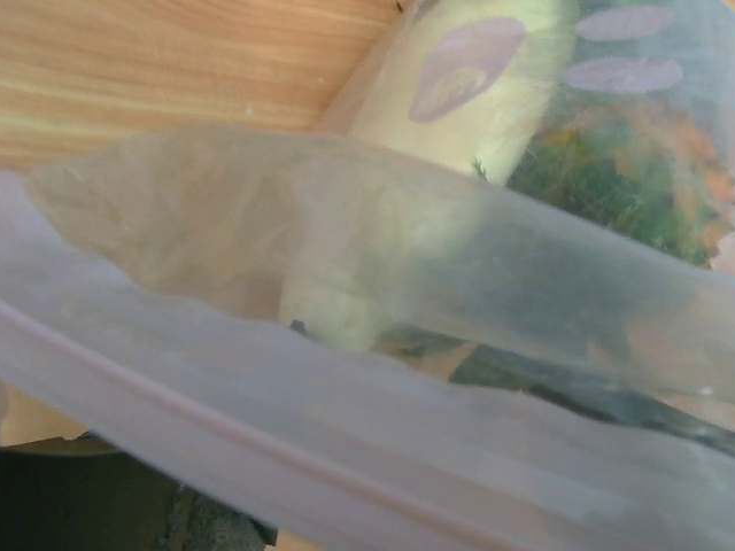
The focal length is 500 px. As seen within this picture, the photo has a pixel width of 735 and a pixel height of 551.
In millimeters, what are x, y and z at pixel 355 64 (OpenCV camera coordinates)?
(-5, -91, 217)

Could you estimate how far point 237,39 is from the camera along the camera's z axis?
0.188 m

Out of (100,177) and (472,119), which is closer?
(100,177)

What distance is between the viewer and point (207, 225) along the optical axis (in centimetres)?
16.8

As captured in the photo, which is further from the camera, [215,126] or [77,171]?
[215,126]

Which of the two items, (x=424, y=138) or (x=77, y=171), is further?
(x=424, y=138)

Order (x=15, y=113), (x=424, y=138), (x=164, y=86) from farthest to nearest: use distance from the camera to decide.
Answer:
1. (x=424, y=138)
2. (x=164, y=86)
3. (x=15, y=113)

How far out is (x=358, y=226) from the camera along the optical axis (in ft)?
0.557

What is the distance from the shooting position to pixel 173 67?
176 millimetres

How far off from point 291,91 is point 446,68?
73 millimetres

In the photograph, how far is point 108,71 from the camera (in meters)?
0.165

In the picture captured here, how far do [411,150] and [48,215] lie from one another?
0.124 metres

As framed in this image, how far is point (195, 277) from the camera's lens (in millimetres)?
162

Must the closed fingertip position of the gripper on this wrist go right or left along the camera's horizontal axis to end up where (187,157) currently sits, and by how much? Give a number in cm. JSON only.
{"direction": "left", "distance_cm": 7.4}

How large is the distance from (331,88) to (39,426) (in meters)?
0.155

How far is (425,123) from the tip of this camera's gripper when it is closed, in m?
0.104

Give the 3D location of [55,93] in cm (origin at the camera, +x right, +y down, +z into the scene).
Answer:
(-9.2, -5.4, 15.7)

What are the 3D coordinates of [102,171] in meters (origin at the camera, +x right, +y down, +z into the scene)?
(-0.081, -0.032, 0.161)

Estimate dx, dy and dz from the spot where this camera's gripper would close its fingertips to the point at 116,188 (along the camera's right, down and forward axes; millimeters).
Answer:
(-92, -46, 14)

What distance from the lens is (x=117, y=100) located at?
6.52 inches

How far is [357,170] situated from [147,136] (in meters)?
0.069

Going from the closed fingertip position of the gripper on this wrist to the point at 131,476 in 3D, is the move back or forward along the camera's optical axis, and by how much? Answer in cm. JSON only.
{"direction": "back", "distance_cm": 9.2}

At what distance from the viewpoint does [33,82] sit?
0.506ft

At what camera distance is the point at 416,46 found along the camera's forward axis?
0.728ft

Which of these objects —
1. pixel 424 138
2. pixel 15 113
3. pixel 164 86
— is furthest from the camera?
pixel 424 138
